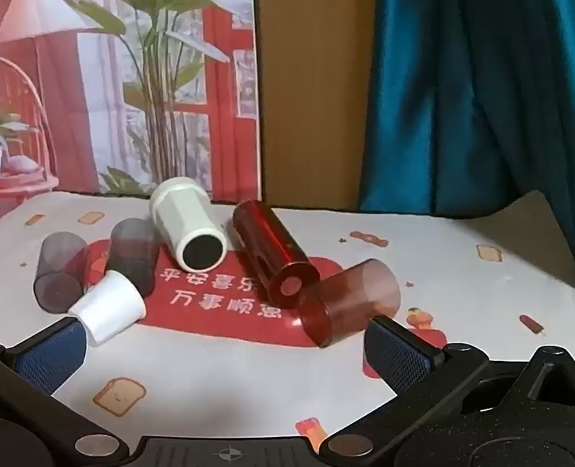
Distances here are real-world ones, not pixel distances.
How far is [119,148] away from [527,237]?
855 mm

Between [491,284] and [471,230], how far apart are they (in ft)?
0.50

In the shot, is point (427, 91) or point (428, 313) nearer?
point (428, 313)

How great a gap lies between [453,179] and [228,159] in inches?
19.64

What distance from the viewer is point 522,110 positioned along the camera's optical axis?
49.7cm

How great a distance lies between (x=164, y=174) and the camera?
37.62 inches

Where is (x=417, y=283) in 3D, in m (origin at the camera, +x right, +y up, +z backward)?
(0.171, -0.066, -0.543)

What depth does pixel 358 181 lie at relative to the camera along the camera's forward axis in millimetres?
755

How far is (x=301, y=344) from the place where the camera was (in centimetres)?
44.8

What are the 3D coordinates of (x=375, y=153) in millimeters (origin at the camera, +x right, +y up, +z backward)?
(144, 128, -682)

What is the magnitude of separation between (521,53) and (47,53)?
0.92m

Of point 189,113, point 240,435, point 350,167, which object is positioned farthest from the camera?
point 189,113

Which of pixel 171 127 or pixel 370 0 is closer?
pixel 370 0

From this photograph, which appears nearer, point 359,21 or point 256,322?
point 256,322

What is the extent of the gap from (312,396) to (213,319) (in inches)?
6.07

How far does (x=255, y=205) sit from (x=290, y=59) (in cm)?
33.7

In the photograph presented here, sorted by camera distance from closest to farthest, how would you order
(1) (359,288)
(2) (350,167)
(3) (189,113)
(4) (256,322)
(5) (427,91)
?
(1) (359,288), (4) (256,322), (5) (427,91), (2) (350,167), (3) (189,113)

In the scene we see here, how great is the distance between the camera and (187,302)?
0.51 metres

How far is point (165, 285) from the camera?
0.53 meters

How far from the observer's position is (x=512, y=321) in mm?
467

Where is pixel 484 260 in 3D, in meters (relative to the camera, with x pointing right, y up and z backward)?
(0.293, -0.041, -0.587)

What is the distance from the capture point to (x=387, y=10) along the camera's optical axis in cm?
55.5

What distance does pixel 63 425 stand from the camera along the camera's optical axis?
59mm
